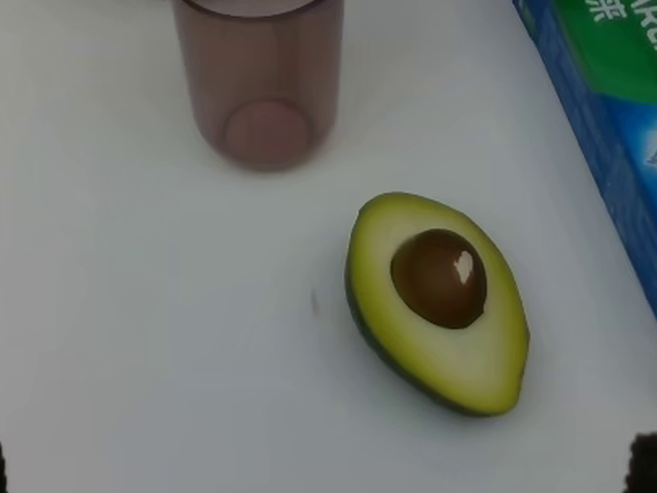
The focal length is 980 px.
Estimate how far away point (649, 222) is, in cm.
37.3
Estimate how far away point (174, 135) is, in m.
0.44
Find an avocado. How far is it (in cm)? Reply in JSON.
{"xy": [432, 287], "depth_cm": 34.7}
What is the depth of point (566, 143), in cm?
43.6
